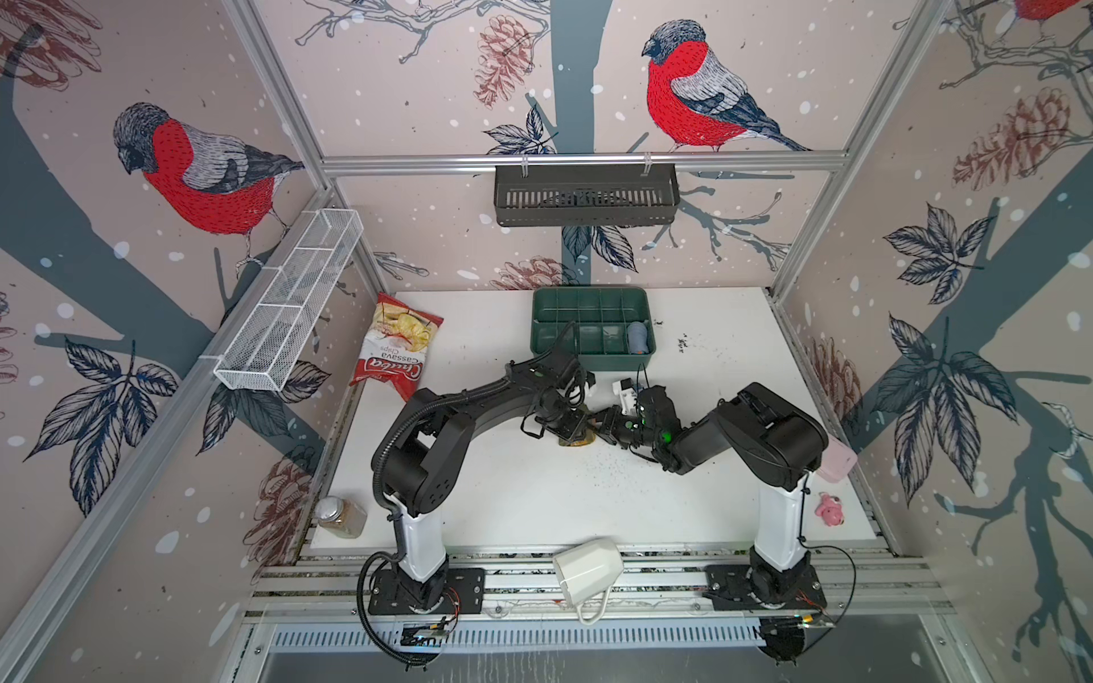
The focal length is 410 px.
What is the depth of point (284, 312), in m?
0.77
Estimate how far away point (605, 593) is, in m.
0.73
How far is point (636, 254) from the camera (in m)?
1.18
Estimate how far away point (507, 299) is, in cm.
125.2
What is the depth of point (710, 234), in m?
1.13
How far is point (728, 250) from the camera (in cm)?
116.1
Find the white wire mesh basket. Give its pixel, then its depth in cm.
(259, 353), 70.6 cm
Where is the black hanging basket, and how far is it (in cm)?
(524, 198), 94.7 cm
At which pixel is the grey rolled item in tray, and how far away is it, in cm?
(637, 333), 104.0 cm
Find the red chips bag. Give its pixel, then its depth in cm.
(399, 334), 105.3 cm
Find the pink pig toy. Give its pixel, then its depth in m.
(829, 508), 0.819 m
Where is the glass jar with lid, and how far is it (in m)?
(345, 519), 0.762 m
